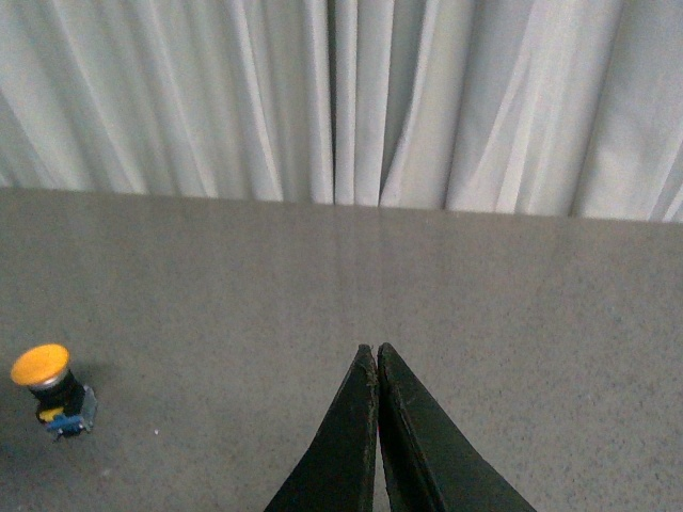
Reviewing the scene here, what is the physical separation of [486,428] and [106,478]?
0.986ft

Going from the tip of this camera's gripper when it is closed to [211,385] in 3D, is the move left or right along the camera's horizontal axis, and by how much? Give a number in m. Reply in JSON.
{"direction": "left", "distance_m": 0.129}

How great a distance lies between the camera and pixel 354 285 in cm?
52.2

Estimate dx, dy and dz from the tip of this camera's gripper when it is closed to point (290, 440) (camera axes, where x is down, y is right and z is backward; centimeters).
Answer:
(12.3, -4.9, -24.4)

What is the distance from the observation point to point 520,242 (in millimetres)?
585

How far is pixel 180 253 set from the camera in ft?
1.96

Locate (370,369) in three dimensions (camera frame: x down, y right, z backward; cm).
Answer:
(2.2, 0.6, -8.7)

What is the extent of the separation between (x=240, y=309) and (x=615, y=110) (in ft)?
1.75

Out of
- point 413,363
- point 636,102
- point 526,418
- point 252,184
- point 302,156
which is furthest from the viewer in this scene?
point 252,184

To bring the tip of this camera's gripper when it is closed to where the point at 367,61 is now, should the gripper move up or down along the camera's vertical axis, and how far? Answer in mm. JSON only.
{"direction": "up", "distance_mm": 276}

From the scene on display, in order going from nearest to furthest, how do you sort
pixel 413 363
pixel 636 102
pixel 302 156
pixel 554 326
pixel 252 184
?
pixel 413 363, pixel 554 326, pixel 636 102, pixel 302 156, pixel 252 184

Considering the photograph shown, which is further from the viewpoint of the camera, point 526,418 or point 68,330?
point 68,330

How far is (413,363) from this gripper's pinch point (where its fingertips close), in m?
0.33

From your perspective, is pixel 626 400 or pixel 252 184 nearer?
pixel 626 400

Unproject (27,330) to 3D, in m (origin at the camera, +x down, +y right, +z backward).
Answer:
(0.077, -0.348, -0.465)

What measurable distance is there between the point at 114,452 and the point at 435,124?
0.54 metres

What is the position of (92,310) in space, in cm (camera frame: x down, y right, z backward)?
(5.8, -29.1, -49.2)

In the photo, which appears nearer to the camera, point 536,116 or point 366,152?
point 536,116

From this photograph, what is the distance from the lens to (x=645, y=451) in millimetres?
324

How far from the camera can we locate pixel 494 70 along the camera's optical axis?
1.695 ft

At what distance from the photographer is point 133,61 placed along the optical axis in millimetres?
648

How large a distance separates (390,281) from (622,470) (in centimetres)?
29.1

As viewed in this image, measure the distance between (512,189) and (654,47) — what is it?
225mm

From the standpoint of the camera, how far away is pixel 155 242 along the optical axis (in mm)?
623

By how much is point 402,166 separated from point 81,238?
496mm

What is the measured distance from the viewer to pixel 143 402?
380 mm

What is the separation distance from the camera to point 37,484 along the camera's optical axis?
0.32 metres
